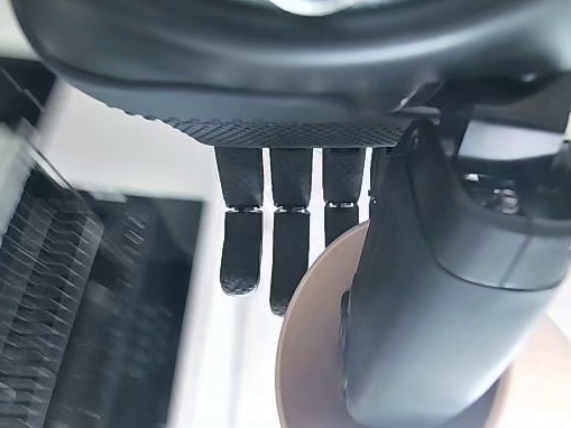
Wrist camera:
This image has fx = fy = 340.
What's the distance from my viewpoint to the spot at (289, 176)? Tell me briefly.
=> Looks like 14.5 cm.
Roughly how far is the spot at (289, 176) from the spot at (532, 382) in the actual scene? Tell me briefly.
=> 10.7 cm
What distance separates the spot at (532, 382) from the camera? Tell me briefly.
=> I'd say 8.1 cm.
